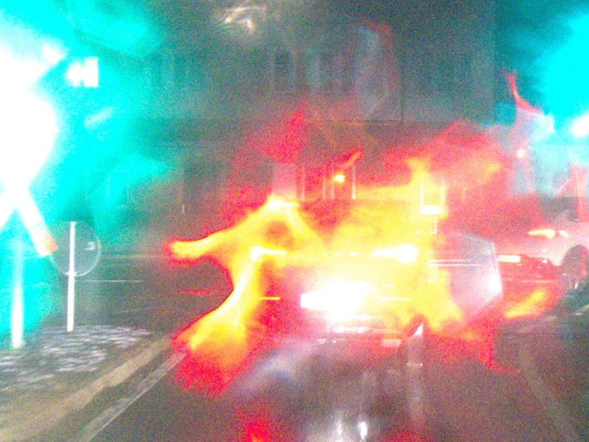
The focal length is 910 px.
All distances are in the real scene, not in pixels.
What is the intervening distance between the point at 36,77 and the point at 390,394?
2580cm

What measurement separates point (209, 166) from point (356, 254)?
23.2m

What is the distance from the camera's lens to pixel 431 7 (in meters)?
30.3

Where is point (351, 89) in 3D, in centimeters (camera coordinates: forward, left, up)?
(3667, -229, 507)

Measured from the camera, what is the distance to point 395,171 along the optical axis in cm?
3036

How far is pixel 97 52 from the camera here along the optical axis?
102ft

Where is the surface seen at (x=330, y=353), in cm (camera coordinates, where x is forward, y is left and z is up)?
(822, -32, -113)

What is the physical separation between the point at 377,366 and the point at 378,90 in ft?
74.2

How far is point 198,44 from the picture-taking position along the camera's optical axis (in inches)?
1210

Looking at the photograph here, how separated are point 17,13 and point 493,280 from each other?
69.1 ft

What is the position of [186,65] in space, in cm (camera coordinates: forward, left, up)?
(3077, 365, 501)

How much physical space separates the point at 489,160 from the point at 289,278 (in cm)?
2304

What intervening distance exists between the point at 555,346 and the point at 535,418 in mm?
3635

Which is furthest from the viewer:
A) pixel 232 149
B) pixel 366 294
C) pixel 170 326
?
pixel 232 149

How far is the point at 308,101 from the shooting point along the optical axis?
30.4 m

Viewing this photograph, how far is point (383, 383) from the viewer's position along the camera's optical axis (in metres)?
8.13

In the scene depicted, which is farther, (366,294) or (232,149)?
(232,149)

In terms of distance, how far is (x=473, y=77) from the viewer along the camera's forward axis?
99.2ft

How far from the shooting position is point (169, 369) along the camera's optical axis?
341 inches

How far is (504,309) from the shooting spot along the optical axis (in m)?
14.8

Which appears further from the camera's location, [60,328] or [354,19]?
[354,19]

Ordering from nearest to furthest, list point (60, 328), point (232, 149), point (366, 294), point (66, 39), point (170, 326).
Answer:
point (366, 294)
point (60, 328)
point (170, 326)
point (232, 149)
point (66, 39)
